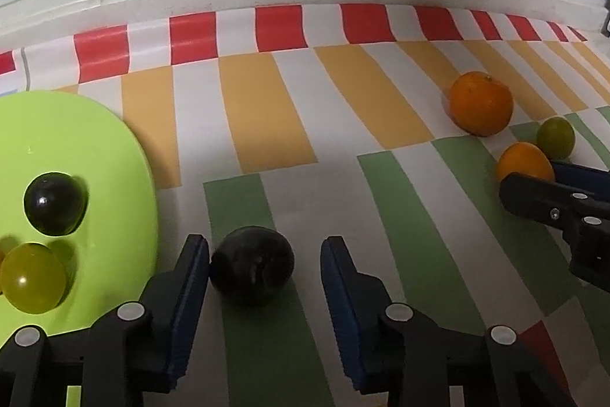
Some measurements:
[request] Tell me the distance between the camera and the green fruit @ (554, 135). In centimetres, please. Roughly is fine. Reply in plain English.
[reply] As far as I can tell, the green fruit @ (554, 135) is 17 centimetres from the camera.
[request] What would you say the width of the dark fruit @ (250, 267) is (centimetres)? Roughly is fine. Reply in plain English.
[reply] Edge to edge, the dark fruit @ (250, 267) spans 3 centimetres.
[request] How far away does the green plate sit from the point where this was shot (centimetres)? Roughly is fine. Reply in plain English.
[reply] Relative to the camera, the green plate sits at a depth of 17 centimetres.
